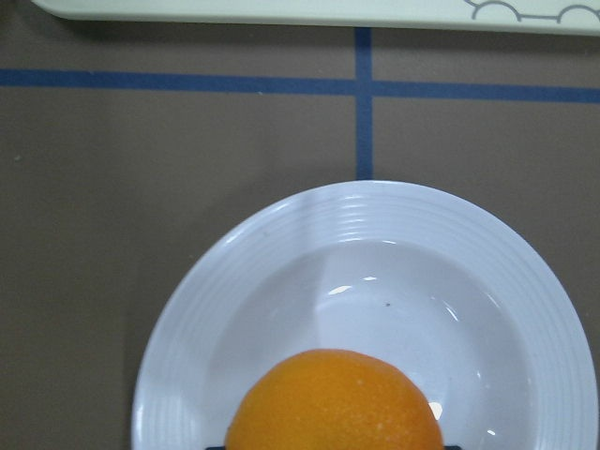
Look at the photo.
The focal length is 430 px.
- Give the depth of the surface at <165, 234> relative to the camera.
- Looks like 23 centimetres.
- Say which is more distant from the camera: the surface at <563, 68> or the surface at <347, 192>.
- It's the surface at <563, 68>.
- If you measured straight from the surface at <37, 258> to the surface at <347, 192> with a ruler, what would you get?
- Around 16 centimetres.
- How far from the surface at <165, 234> is the surface at <382, 23>?
- Straight line: 17 centimetres.
- I want to know how far the surface at <427, 152> is from the camera.
- It's about 24 centimetres away.
- camera to the surface at <37, 258> distance pls
- I'd estimate 22 centimetres.
- Where along the depth axis is the surface at <382, 23>, counting from the camera?
- The depth is 25 centimetres.
